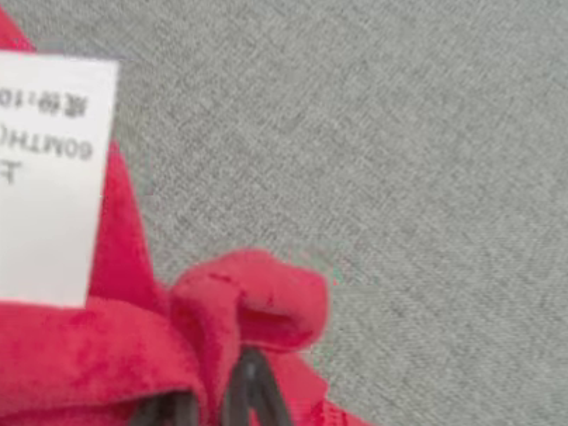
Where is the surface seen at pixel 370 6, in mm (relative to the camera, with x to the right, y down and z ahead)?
(23, -57, 208)

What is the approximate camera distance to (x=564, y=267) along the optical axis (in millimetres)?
185

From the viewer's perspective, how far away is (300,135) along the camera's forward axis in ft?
0.557

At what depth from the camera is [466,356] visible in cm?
15.6

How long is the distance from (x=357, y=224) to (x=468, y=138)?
5.0cm

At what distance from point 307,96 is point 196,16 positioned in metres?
0.033

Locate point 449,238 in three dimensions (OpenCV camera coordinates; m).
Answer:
(0.039, 0.007, 0.173)

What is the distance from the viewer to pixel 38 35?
0.500ft

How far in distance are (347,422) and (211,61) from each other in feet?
0.304

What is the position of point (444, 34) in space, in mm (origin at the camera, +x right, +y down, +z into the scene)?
(46, -51, 216)

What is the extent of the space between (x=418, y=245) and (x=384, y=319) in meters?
0.023

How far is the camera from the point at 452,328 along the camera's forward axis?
0.159 m

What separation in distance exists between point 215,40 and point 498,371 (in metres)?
0.102

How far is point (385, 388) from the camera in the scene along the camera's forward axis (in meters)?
0.143

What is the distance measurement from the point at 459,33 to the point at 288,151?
8.2 cm

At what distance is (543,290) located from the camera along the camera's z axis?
177 millimetres

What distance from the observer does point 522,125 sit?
0.682 ft

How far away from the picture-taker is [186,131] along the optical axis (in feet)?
0.510
